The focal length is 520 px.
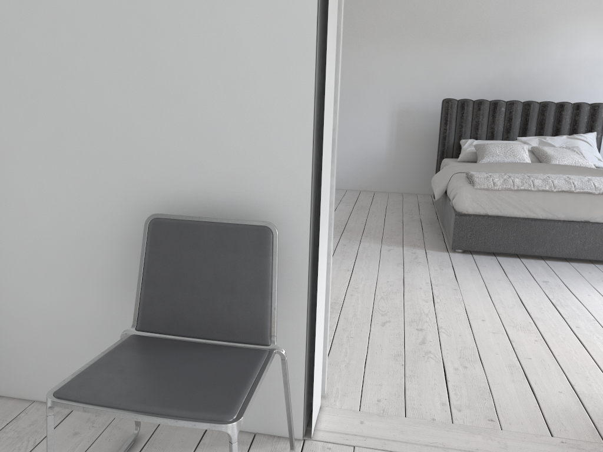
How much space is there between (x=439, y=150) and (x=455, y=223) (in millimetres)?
2075

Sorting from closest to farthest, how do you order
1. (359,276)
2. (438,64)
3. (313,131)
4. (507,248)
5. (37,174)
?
(313,131) < (37,174) < (359,276) < (507,248) < (438,64)

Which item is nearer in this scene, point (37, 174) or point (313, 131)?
point (313, 131)

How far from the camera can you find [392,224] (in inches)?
193

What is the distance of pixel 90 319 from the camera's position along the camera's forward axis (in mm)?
1859

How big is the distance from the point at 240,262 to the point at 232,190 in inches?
9.7

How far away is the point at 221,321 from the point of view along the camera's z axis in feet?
5.09

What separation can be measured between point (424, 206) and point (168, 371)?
4.76 m

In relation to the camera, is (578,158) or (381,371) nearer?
(381,371)

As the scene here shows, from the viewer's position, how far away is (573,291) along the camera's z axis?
331 centimetres

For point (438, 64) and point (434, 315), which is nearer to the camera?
point (434, 315)

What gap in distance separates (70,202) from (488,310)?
2278mm

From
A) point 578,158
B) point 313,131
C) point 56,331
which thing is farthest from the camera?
point 578,158

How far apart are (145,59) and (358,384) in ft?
4.88

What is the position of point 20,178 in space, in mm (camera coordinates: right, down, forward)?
(-955, -157, 1777)

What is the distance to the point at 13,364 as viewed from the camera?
1.97 m

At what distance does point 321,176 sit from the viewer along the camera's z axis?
1780 millimetres

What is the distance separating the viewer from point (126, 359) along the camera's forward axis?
1413 millimetres

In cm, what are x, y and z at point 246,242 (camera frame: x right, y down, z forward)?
(-16, 5, 154)

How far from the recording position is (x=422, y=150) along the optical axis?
6361 millimetres

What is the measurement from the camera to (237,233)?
1.55 meters

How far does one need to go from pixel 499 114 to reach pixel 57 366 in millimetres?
5079

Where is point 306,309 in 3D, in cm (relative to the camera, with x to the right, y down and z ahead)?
(2, 28, 170)
